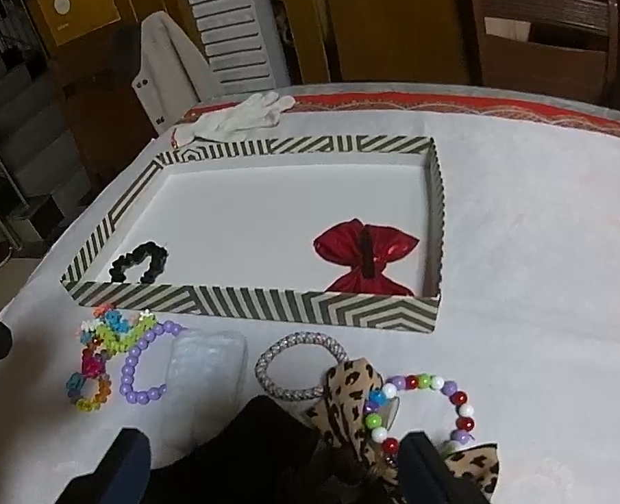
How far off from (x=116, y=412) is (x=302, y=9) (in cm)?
109.6

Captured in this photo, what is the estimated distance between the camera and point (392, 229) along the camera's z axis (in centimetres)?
34.6

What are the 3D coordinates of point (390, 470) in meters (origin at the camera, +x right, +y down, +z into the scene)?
(0.046, 0.114, 0.199)

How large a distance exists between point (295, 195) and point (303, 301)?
174 mm

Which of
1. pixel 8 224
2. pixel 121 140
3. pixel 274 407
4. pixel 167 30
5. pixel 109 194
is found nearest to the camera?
pixel 274 407

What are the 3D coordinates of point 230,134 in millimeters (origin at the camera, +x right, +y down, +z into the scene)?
(-109, -170, 576)

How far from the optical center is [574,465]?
0.193 meters

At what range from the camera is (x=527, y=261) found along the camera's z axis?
1.058ft

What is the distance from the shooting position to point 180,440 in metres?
0.246

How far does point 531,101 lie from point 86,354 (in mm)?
676

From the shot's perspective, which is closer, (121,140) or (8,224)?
(121,140)

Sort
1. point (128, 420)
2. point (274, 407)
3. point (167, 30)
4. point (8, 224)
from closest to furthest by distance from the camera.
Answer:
point (274, 407) → point (128, 420) → point (167, 30) → point (8, 224)

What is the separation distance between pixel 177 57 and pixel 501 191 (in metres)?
0.927

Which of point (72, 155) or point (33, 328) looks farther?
point (72, 155)

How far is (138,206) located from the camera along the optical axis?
45.7cm

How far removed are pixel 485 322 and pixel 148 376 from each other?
0.255 m

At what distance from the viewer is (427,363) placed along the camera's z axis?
10.46 inches

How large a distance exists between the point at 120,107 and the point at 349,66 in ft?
2.124

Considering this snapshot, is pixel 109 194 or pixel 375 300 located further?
pixel 109 194

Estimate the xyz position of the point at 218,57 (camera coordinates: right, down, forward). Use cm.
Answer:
(-25.9, -60.1, 116.1)

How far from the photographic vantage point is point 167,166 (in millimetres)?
508

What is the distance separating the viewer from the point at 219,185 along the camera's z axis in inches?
18.62

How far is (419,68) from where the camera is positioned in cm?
98.5
